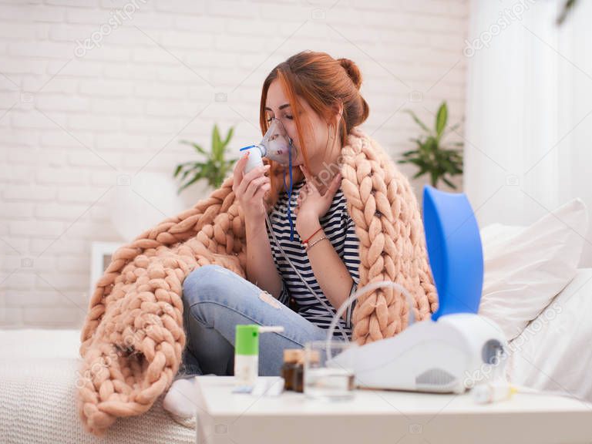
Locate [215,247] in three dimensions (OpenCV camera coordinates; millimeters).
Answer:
(-209, 65, 1773)

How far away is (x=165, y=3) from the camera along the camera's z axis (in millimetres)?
3504

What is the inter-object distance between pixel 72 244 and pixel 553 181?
2268mm

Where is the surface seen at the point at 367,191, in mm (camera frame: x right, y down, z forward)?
(157, -67, 1517)

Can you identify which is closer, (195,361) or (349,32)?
(195,361)

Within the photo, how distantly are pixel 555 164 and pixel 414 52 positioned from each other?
1.49 metres

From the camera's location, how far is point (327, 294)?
163 centimetres

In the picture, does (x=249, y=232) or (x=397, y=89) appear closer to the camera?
(x=249, y=232)

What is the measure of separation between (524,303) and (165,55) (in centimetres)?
245

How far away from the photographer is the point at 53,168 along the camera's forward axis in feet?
11.1

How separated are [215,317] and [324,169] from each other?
1.84 feet

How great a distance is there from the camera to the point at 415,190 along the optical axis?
145 inches

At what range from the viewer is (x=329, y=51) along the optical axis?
3637 mm

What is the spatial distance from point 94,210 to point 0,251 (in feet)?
1.62

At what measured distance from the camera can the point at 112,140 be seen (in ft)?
11.3

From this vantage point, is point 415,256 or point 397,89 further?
point 397,89

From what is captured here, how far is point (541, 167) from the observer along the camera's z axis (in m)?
2.53

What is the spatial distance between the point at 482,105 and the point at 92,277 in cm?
196

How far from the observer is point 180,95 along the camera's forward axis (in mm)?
3516

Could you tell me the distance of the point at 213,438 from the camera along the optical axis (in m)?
0.84

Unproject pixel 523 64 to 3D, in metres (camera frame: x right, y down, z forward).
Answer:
(0.91, -0.63, 2.79)
